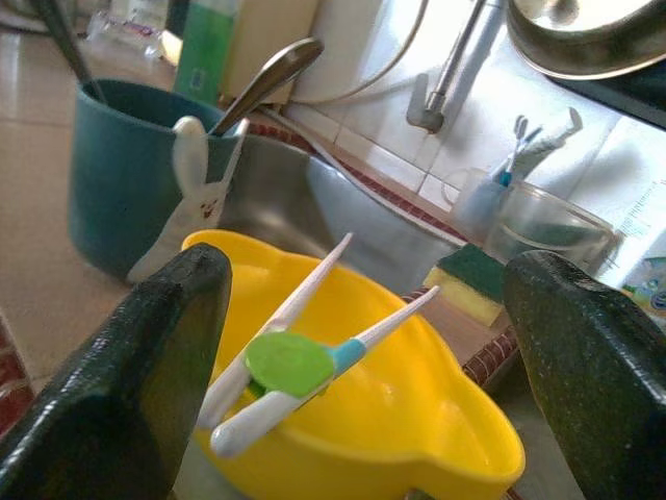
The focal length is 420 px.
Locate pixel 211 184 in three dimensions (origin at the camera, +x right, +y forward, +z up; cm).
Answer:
(-6.4, 21.7, 3.1)

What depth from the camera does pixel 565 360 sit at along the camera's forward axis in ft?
0.252

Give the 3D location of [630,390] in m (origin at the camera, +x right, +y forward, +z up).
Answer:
(0.043, 0.061, -0.021)

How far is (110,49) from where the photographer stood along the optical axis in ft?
2.315

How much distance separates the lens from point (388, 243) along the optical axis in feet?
1.932

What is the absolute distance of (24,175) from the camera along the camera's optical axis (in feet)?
0.977

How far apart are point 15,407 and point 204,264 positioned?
132mm

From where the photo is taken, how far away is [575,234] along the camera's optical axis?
441 mm

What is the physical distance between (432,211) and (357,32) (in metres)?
0.338

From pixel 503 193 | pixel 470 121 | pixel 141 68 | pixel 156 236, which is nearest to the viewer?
pixel 156 236

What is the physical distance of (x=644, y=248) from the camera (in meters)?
0.409

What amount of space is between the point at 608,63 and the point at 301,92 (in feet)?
1.620

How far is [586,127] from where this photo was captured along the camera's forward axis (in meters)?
0.512

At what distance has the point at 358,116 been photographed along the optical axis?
0.711m

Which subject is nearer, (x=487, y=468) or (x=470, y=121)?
(x=487, y=468)

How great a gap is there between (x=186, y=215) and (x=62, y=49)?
3.52 inches

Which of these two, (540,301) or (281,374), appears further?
(281,374)

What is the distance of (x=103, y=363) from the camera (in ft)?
0.185

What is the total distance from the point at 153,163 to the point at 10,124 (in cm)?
26.4

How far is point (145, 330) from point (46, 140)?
38.3cm

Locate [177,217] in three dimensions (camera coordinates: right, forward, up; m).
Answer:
(-0.080, 0.213, 0.014)

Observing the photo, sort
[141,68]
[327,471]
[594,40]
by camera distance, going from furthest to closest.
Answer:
1. [141,68]
2. [594,40]
3. [327,471]

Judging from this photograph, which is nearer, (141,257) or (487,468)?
(487,468)
